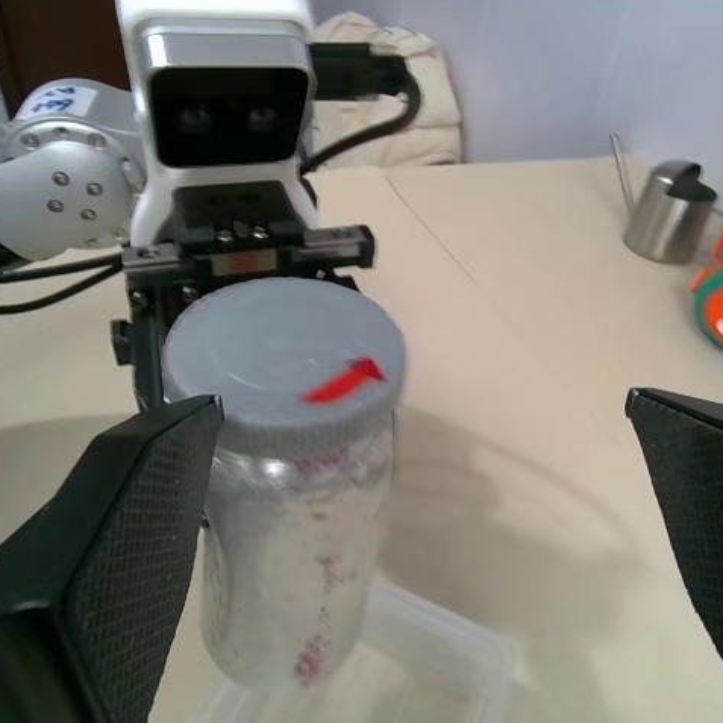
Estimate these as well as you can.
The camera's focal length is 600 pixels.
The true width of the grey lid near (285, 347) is 0.048 metres.
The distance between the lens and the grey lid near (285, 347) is 0.122 metres.
